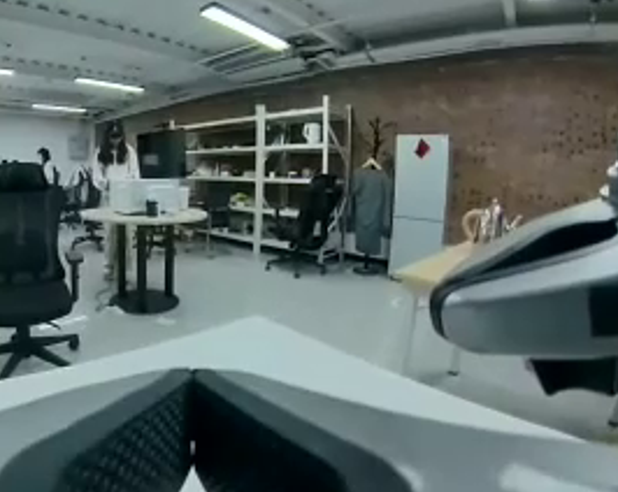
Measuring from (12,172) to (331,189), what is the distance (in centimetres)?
239.2

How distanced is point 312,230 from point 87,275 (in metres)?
1.95

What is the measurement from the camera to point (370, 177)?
311.7cm

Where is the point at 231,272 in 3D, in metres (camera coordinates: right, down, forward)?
(-0.678, 0.247, 3.081)

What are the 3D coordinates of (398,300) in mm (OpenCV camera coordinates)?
(668, 405, 2715)

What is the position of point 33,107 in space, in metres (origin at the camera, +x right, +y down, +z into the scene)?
(-3.718, -1.908, 3.579)

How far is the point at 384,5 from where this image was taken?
8.895 feet

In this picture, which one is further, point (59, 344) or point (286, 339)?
point (59, 344)

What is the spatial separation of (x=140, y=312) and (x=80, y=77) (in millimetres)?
3510

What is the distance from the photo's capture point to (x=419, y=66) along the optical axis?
3.23 meters

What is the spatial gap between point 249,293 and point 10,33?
3569 millimetres

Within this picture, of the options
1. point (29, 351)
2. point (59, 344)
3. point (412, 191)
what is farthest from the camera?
point (412, 191)

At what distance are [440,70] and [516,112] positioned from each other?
78.8 cm

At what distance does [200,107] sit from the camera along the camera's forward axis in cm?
460.7

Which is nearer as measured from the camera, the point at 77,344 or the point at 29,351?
the point at 29,351

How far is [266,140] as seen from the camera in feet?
12.86

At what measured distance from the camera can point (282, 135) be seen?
3.79 metres

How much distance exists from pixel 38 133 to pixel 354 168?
4.25m

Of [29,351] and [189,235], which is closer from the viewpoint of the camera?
[29,351]

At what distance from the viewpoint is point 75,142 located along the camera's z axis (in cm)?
415.2

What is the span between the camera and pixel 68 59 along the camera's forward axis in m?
3.26

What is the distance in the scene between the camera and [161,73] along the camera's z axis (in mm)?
4117

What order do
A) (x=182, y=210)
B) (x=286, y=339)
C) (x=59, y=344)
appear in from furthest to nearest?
(x=182, y=210), (x=59, y=344), (x=286, y=339)
